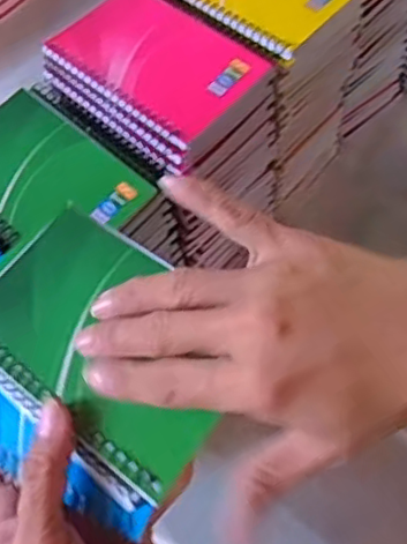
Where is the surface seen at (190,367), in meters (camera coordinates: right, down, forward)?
(-0.005, 0.036, 0.291)

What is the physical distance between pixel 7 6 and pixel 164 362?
0.586 m

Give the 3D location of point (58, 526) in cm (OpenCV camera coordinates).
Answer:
(-5.6, 9.5, 29.7)

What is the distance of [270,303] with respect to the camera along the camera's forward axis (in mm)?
274

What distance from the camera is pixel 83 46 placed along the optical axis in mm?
457

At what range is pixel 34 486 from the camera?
0.974 feet

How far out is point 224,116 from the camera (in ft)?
1.424

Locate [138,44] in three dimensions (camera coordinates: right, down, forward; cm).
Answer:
(-4.2, -14.9, 45.4)

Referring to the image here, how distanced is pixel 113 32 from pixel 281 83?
11.8 cm

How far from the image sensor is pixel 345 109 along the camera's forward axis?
1.939ft

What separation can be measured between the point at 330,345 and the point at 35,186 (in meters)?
0.237

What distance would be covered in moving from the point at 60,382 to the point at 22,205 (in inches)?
5.84

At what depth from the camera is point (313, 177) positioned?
62.5cm

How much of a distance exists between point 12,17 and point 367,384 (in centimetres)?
63.6

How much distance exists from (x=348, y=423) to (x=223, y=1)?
0.986 feet

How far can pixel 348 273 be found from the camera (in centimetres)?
28.6

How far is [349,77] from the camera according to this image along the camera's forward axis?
555mm

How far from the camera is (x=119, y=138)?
0.460 meters
